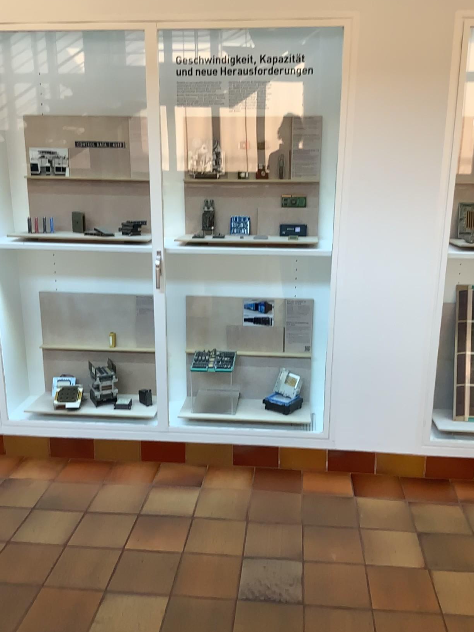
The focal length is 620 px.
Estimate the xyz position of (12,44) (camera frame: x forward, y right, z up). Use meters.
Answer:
(3.15, -1.14, 1.39)

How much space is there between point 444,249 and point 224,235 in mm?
1082

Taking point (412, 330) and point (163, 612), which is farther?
point (412, 330)

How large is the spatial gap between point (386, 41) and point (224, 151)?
95 cm

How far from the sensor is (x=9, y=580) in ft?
7.79

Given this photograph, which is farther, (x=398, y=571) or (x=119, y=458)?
(x=119, y=458)

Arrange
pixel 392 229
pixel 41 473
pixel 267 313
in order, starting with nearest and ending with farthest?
pixel 392 229, pixel 41 473, pixel 267 313

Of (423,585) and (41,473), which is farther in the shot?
(41,473)

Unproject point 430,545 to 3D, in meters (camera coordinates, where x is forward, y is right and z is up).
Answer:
(2.60, 0.82, -0.97)

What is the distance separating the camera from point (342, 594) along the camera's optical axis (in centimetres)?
231

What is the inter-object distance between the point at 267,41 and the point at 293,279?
3.99ft

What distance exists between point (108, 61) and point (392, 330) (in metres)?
1.97

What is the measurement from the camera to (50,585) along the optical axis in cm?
234

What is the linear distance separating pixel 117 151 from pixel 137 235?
461mm

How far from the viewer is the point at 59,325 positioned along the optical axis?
3.52 meters

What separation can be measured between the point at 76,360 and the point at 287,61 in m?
1.98

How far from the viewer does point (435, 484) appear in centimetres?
306

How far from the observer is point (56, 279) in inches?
137

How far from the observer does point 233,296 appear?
340 cm

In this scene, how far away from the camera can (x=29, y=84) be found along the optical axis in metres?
3.21

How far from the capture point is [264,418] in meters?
3.35

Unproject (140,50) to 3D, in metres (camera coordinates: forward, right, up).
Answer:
(3.01, -0.47, 1.30)

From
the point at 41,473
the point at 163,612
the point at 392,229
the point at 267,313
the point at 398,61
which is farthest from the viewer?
the point at 267,313
